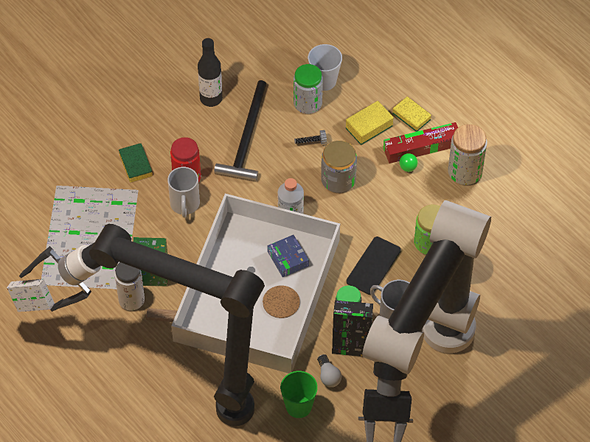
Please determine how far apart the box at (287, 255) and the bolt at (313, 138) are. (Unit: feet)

1.2 ft

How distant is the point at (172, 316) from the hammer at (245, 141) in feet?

1.8 ft

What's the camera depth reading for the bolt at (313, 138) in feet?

15.8 ft

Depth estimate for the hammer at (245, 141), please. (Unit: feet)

15.8 ft

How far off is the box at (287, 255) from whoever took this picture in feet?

15.2 ft

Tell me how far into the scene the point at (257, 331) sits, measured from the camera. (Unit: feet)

14.9 ft

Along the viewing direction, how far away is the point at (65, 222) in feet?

15.5 ft

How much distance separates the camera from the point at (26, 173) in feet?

15.7 ft

